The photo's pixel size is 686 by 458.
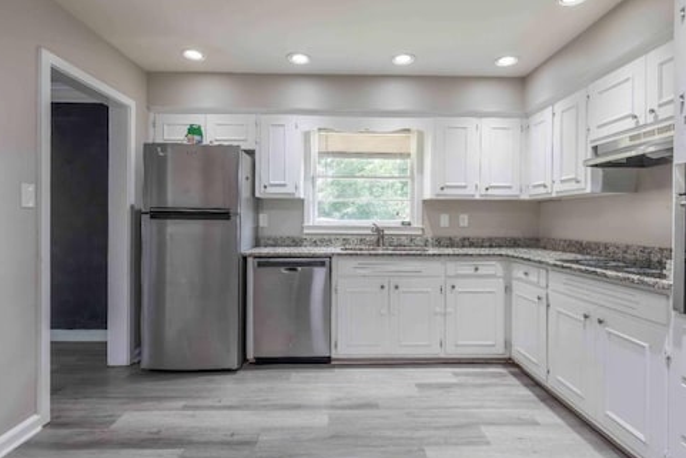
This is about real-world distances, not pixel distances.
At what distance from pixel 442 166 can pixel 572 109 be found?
110 cm

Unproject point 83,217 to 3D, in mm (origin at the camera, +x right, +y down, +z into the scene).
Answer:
(-2476, -118, 3681)

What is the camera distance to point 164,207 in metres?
2.94

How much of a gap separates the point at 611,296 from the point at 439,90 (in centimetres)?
226

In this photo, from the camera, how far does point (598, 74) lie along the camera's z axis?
93.9 inches

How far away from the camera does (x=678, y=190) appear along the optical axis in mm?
1511

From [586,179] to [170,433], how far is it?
298 centimetres

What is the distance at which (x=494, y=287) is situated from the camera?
10.3 ft

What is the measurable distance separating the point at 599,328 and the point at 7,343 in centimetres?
306

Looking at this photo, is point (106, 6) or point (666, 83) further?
point (106, 6)

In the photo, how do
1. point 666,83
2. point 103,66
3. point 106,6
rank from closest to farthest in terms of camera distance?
point 666,83
point 106,6
point 103,66

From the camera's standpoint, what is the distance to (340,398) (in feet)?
8.44

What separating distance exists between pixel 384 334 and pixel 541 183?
1.78m

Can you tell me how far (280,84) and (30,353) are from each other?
103 inches

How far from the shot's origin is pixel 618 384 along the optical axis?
6.31ft

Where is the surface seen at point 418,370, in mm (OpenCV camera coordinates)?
(595, 1100, 3057)

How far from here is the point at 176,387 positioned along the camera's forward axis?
2.76m

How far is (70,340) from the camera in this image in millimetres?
3719

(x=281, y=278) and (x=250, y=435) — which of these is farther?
(x=281, y=278)

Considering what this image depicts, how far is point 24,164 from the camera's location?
2.03m

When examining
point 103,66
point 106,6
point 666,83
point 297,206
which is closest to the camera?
point 666,83

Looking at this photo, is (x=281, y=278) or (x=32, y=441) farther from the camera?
(x=281, y=278)

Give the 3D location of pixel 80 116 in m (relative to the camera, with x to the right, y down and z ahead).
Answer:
(-2.49, -1.08, 3.62)
